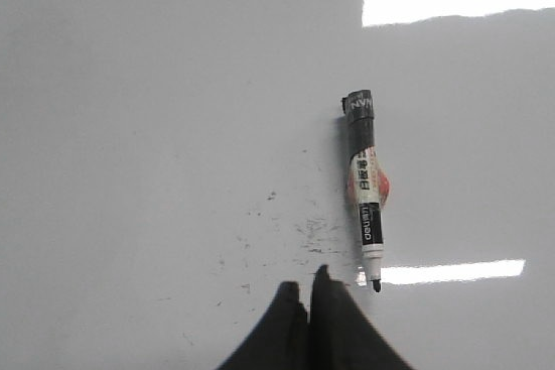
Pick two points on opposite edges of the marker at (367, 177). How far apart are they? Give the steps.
Actual span: about 13.5 cm
Endpoints: (362, 90), (374, 288)
Span in pixels = sqrt((374 - 362)^2 + (288 - 90)^2) = 198 px
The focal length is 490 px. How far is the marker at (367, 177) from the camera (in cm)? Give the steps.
Depth = focal length * actual span / span in pixels = 490 * 13.5 / 198 = 33.4 cm
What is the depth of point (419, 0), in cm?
38.2
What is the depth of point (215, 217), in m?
0.352
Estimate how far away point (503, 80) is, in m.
0.367
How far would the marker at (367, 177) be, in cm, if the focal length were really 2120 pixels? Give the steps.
Depth = focal length * actual span / span in pixels = 2120 * 13.5 / 198 = 144.5 cm
